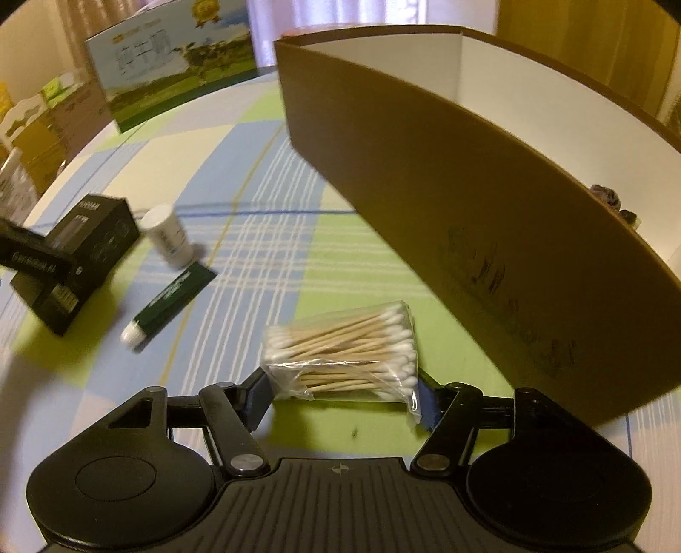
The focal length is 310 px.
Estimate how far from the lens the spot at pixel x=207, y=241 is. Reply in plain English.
It's about 237 millimeters away.
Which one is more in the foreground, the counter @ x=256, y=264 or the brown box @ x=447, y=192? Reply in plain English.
The brown box is closest.
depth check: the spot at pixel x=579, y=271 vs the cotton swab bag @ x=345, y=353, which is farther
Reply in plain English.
The cotton swab bag @ x=345, y=353 is further.
